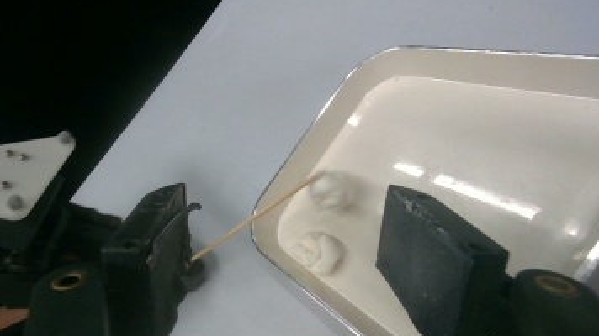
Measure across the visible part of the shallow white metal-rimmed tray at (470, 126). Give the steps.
True span ≈ 15.3 cm
Edges: (345, 80), (569, 274)
Apparent span = √((569 - 345)² + (274 - 80)²) = 296 px
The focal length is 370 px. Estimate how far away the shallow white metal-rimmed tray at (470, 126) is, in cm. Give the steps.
Distance from the camera = focal length · true span / apparent span = 370 · 15.3 / 296 = 19.1 cm
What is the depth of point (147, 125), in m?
0.442
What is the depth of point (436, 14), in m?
0.237
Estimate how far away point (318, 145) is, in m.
0.234
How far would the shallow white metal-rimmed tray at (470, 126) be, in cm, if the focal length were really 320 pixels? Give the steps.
Distance from the camera = focal length · true span / apparent span = 320 · 15.3 / 296 = 16.5 cm
